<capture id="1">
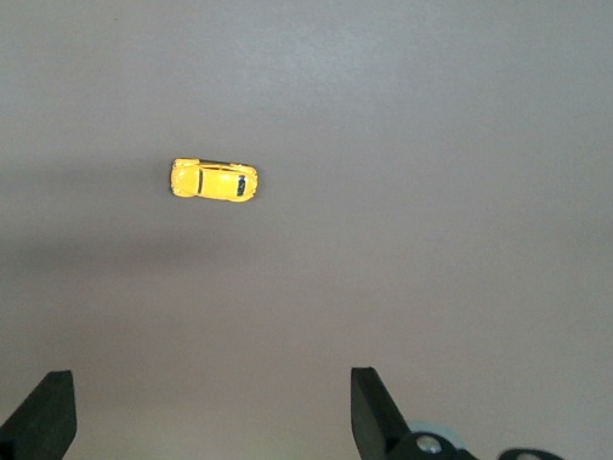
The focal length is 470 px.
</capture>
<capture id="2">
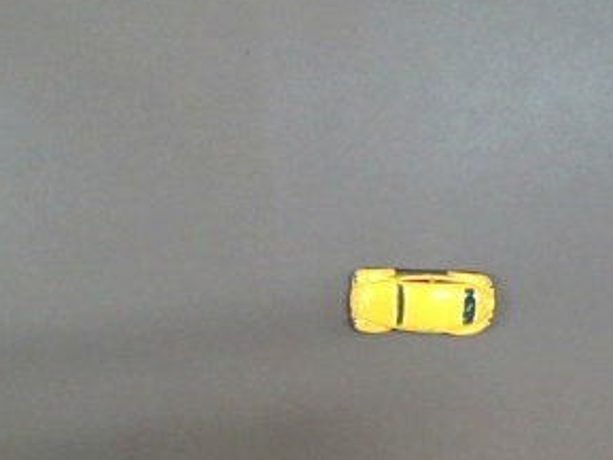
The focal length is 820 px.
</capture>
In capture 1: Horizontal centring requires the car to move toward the right.
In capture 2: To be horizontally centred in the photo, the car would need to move left.
